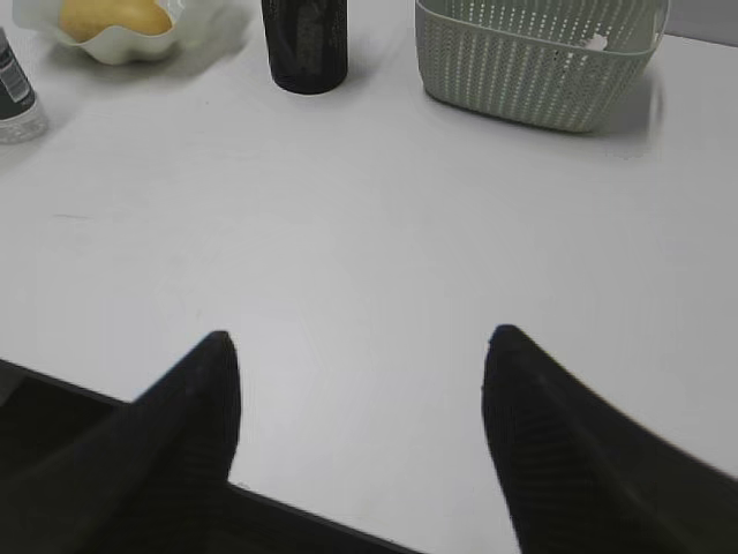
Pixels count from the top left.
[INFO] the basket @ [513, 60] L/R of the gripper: Right.
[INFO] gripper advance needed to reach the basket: 37.2 cm.
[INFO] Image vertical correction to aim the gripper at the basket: Up.
